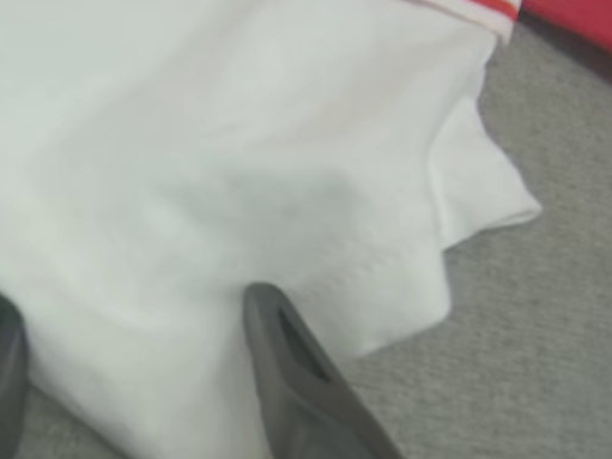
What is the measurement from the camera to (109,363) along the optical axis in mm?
90

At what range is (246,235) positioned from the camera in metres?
0.11

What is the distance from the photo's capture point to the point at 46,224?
93mm

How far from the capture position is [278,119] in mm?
113

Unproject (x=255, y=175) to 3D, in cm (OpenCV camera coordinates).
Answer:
(-0.9, -1.0, 10.5)

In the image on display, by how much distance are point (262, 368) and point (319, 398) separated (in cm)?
1.4

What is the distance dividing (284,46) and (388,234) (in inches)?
1.67

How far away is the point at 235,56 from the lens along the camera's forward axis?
11.4cm

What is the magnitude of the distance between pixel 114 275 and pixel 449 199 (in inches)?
2.87

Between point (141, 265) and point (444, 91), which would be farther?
point (444, 91)

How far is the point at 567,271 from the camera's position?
14.6 centimetres

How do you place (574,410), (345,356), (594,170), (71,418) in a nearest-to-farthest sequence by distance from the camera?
1. (71,418)
2. (345,356)
3. (574,410)
4. (594,170)

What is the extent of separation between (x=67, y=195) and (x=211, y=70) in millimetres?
37

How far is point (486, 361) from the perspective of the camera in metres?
0.13

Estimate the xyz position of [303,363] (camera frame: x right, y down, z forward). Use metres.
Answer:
(0.000, 0.020, 0.089)

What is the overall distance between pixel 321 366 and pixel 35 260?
4.9 cm

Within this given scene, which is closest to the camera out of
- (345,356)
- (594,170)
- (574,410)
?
(345,356)

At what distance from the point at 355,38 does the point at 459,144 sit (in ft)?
0.11

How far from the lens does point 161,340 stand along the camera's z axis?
96 mm

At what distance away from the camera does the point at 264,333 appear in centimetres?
9.2

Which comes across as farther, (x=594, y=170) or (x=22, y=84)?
(x=594, y=170)

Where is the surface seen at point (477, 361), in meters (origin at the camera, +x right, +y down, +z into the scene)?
(0.033, 0.026, 0.126)

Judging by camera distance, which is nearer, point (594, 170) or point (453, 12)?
point (453, 12)
